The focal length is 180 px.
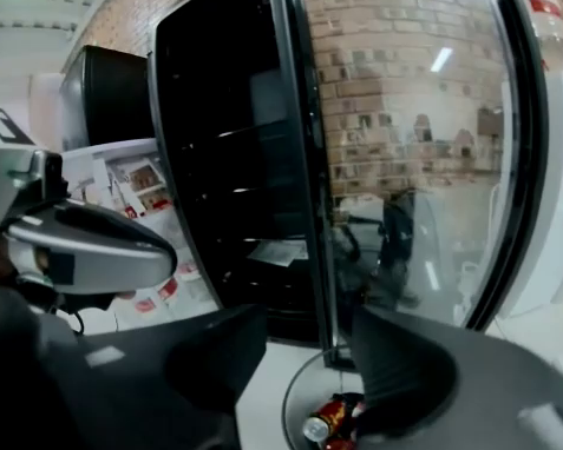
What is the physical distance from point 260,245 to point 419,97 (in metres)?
0.834

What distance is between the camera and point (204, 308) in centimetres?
78.4

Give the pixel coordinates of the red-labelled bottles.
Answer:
[336,414]

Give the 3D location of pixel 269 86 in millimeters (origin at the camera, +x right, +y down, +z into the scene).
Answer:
(-53, -475, 524)

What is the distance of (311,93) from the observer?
20.1 centimetres

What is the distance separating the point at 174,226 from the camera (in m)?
0.620

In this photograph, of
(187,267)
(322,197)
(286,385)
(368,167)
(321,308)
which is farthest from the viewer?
(187,267)

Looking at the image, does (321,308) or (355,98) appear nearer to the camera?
(321,308)

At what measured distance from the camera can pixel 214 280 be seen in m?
0.528

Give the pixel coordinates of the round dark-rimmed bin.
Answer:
[287,414]

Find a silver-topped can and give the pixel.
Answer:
(316, 430)

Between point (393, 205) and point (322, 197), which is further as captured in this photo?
point (393, 205)

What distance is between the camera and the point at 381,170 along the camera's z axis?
0.585m

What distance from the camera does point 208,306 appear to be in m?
0.788

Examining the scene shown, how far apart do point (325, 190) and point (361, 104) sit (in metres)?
0.503

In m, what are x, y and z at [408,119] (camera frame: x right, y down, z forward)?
(0.440, -0.381, 0.476)

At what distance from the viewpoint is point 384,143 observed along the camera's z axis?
54.3 cm

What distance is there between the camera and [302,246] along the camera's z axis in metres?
0.653

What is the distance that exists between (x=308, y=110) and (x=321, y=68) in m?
0.503

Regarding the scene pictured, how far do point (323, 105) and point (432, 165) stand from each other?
469mm
